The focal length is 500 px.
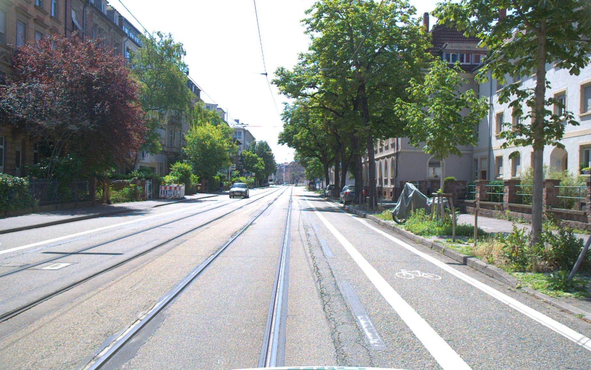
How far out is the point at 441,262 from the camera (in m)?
10.5

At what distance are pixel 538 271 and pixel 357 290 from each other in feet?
12.3

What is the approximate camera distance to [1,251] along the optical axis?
1078 cm

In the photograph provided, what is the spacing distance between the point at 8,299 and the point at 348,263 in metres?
5.82

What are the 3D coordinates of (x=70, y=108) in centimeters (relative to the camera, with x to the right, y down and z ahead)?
(-1157, -351, 2496)

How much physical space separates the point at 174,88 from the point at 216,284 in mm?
37846

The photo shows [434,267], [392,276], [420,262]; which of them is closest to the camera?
[392,276]

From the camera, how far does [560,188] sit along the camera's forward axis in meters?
17.3

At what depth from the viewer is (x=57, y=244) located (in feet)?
39.8

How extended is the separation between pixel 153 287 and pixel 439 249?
7.69 metres

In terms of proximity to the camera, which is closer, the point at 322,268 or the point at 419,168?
the point at 322,268

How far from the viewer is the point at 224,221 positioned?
64.5 ft

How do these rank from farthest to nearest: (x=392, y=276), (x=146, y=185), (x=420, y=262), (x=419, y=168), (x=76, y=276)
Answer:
(x=419, y=168), (x=146, y=185), (x=420, y=262), (x=392, y=276), (x=76, y=276)

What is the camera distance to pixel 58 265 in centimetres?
898

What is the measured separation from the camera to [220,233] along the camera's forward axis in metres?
15.1

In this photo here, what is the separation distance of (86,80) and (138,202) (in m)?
10.9

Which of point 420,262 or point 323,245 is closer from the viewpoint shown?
point 420,262

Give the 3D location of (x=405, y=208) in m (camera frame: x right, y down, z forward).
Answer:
(4.02, 0.96, 18.99)

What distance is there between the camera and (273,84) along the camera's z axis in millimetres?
33604

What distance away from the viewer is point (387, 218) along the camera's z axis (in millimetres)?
21018

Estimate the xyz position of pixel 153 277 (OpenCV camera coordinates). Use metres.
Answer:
(-2.35, 1.46, 7.96)

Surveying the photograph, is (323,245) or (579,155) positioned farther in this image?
(579,155)

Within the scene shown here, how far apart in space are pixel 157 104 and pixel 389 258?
36.4 m
